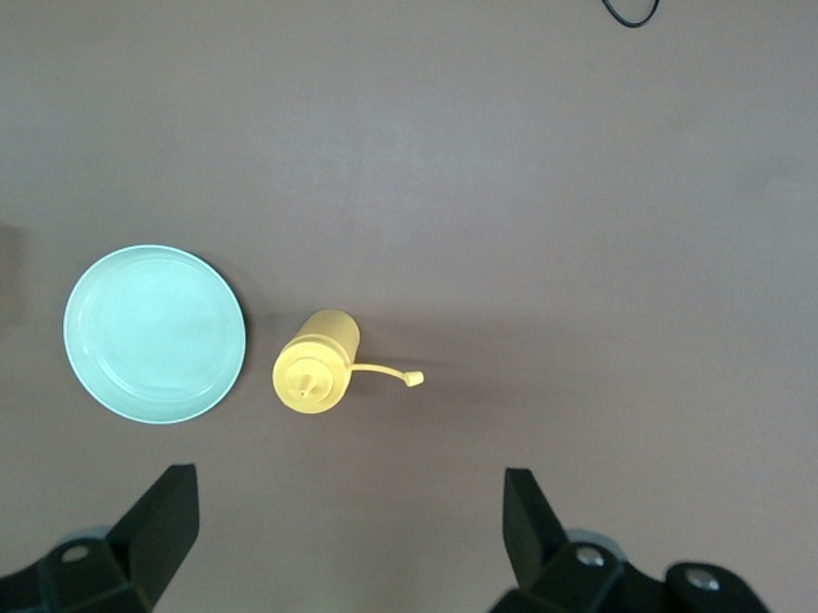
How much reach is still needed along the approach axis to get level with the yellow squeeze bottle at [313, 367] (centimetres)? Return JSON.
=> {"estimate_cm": 25.2}
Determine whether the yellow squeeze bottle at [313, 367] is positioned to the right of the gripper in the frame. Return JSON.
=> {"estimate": false}
